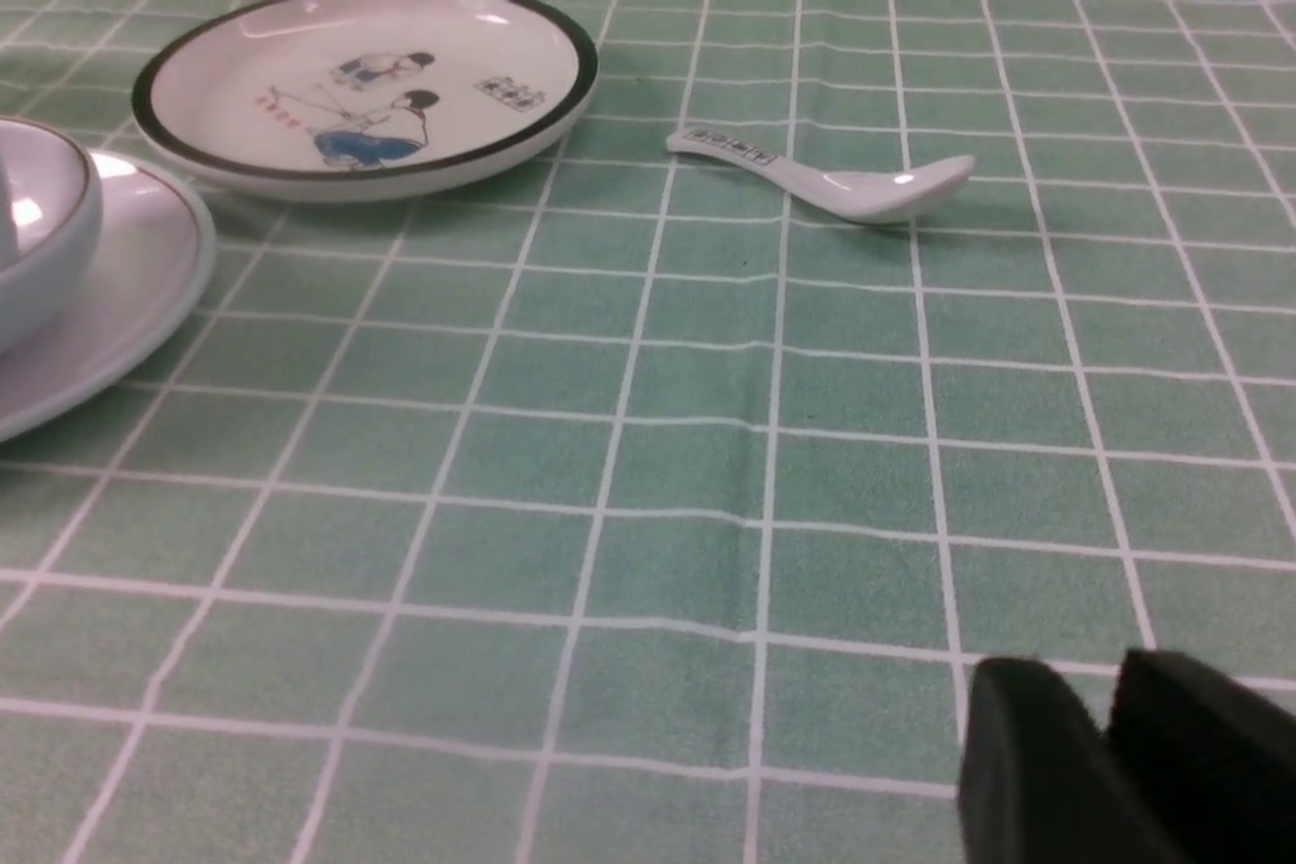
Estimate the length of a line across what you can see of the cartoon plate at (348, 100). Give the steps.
Physical size ≈ 18.3 cm
Opposite edges: (132, 101), (588, 101)
Size in pixels = 588 − 132 = 456 px
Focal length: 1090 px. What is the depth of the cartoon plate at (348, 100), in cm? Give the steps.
Depth = focal length × physical size ÷ size in pixels = 1090 × 18.3 ÷ 456 = 43.7 cm
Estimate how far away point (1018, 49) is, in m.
0.531
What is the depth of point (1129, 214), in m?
0.424
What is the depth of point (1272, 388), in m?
0.349
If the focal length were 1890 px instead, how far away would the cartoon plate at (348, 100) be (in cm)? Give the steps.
Depth = focal length × physical size ÷ size in pixels = 1890 × 18.3 ÷ 456 = 75.8 cm
